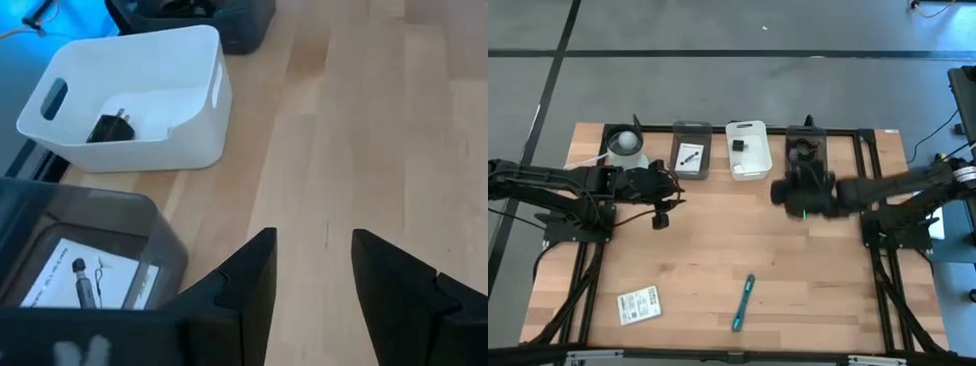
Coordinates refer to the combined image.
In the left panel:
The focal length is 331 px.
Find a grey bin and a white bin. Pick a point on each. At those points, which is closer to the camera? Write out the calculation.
Grey bin: at (69, 255), depth ≈ 29.9 cm
White bin: at (151, 92), depth ≈ 42.1 cm
Depths: 29.9 < 42.1
Answer: grey bin
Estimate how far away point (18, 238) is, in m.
0.328
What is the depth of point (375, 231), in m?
0.287
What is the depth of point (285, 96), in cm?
38.6
